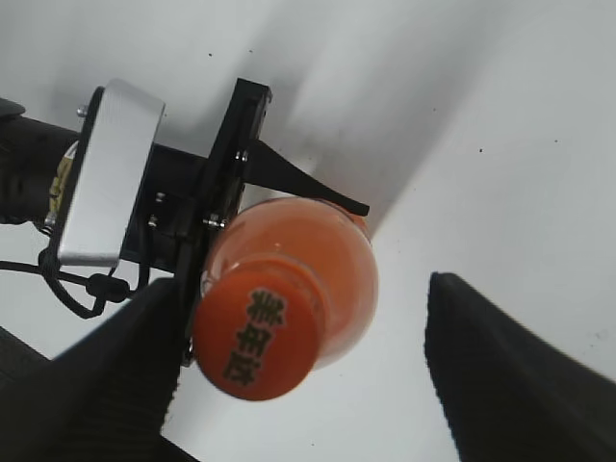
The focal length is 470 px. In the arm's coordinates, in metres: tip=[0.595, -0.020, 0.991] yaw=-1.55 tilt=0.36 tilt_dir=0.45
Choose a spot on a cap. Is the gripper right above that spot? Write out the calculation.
Cap: at (258, 330)
Spot straight below the gripper: (305, 312)
Gap right in the picture: about -0.007 m
Gap up in the picture: about 0.002 m
Picture right, in the arm's axes = (cos(yaw), sin(yaw)) = (cos(-1.55), sin(-1.55)) = (0.021, -1.000)
Picture up, in the arm's axes = (-sin(yaw), cos(yaw)) = (1.000, 0.021)
Move = gap right * picture right + gap up * picture up = -0.007 * (0.021, -1.000) + 0.002 * (1.000, 0.021) = (0.002, 0.007) m
Goal = tip + move = (0.595, -0.020) + (0.002, 0.007) = (0.597, -0.013) m
Length of the move = sqrt(0.002^2 + 0.007^2) = 0.007 m
Lined up (within 0.02 m)? 0.007 < 0.02, so yes
